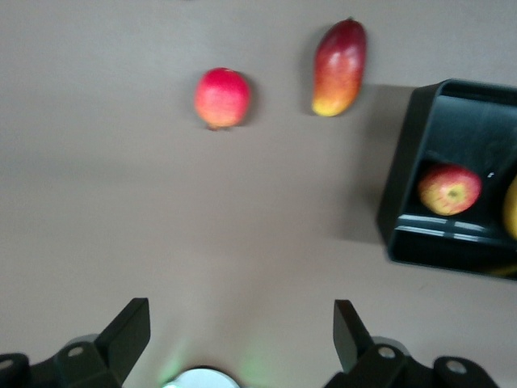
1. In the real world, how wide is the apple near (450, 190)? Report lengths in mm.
about 76mm
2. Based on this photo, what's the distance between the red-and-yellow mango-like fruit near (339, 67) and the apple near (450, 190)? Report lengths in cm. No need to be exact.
about 23cm
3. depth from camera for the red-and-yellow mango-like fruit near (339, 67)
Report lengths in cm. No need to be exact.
about 39cm
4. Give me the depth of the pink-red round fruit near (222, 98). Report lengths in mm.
about 405mm
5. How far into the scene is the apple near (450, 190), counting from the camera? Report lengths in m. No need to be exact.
about 0.43m
